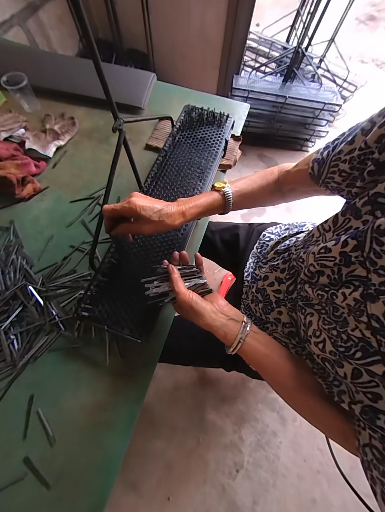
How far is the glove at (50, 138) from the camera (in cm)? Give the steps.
Edges: (26, 150), (65, 113)
Actual span: about 15.8 cm
Span in pixels = sqrt((65 - 26)^2 + (150 - 113)^2) = 54 px
Focal length: about 190 px
Depth = focal length * actual span / span in pixels = 190 * 15.8 / 54 = 55.6 cm
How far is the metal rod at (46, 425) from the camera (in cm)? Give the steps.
Edges: (38, 408), (54, 446)
Actual span: about 7.4 cm
Span in pixels = sqrt((54 - 38)^2 + (446 - 408)^2) = 41 px
Depth = focal length * actual span / span in pixels = 190 * 7.4 / 41 = 34.3 cm
